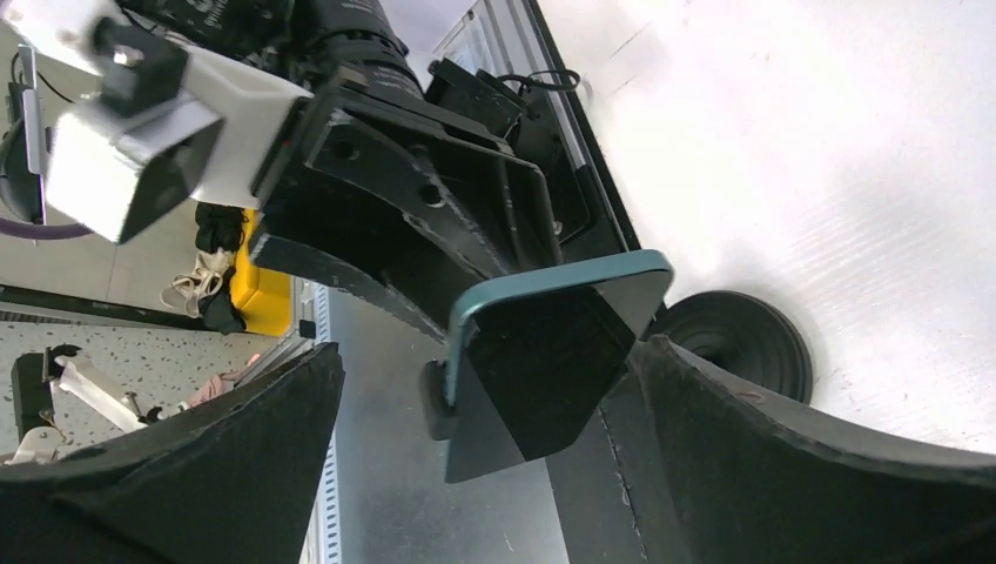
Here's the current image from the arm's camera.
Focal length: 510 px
**Question:** lateral offset of the teal phone at <547, 323> from the gripper fingers? (Unit: centimetres)
**Answer:** I'd say 1.6 cm to the right.

**Question:** Along the gripper's pointing direction, how far is the fingertip plane from the teal phone at <547, 323>? (Unit: centimetres)
**Answer:** Roughly 0.9 cm.

